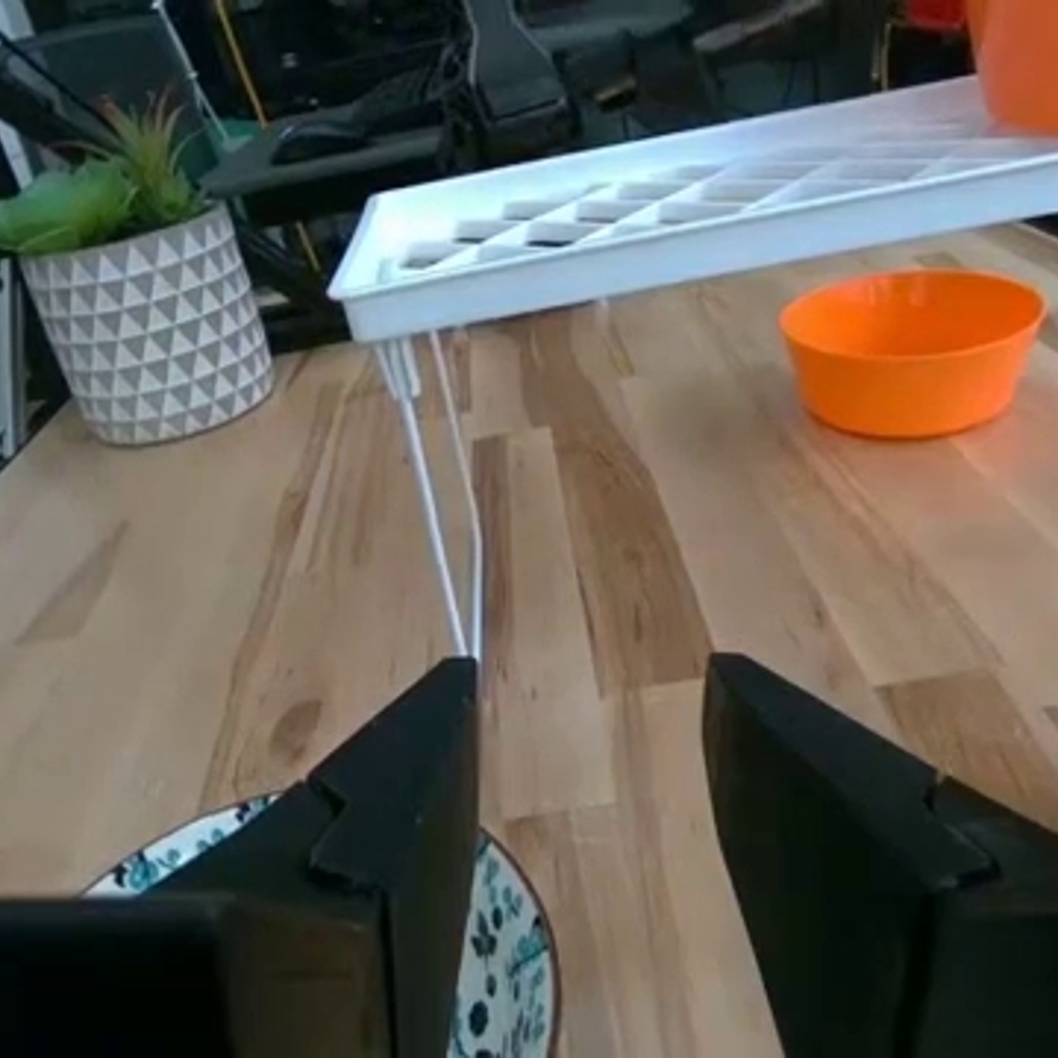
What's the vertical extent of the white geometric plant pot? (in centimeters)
12 centimeters.
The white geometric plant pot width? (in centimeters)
13 centimeters.
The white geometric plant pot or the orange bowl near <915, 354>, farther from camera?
The white geometric plant pot.
